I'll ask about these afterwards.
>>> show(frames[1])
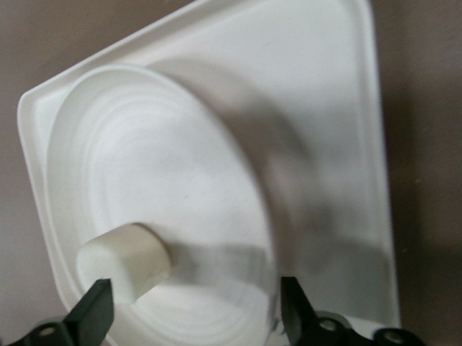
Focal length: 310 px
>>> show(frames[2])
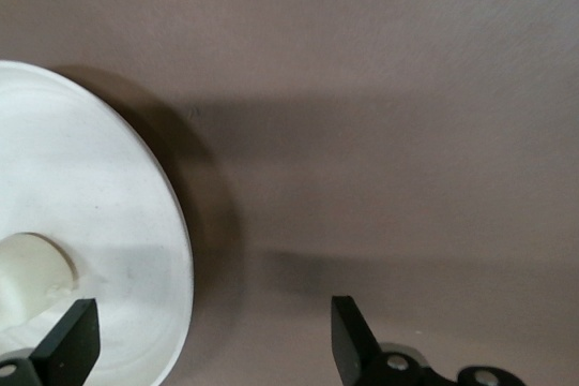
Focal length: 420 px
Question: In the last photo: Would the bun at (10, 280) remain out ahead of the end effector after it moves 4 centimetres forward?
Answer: Yep

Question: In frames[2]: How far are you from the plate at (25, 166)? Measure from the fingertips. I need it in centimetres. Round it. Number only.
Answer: 14

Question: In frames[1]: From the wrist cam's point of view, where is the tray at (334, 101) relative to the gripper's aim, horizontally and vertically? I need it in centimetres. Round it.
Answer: 6 right / 9 up

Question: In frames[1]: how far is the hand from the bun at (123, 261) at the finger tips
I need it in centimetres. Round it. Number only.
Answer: 5

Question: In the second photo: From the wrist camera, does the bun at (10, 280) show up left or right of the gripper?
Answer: left

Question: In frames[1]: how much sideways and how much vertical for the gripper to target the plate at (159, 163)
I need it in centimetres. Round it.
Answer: 2 left / 6 up

